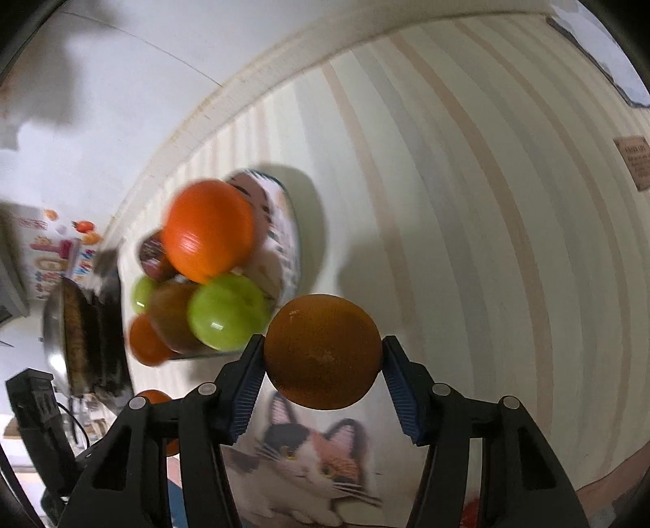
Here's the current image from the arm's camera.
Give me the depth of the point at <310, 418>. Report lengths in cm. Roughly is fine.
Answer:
The depth of the point at <310, 418> is 18 cm.
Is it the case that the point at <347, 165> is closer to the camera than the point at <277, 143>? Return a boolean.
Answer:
true
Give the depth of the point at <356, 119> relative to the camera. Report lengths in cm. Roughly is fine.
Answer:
The distance from the camera to the point at <356, 119> is 18 cm.
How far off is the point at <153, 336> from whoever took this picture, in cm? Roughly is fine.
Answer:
In camera coordinates, the point at <153, 336> has a depth of 20 cm.
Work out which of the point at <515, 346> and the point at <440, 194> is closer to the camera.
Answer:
For the point at <515, 346> versus the point at <440, 194>, closer to the camera is the point at <515, 346>.
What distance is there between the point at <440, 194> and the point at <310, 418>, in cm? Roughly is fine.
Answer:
Measured point to point, the point at <440, 194> and the point at <310, 418> are 19 cm apart.
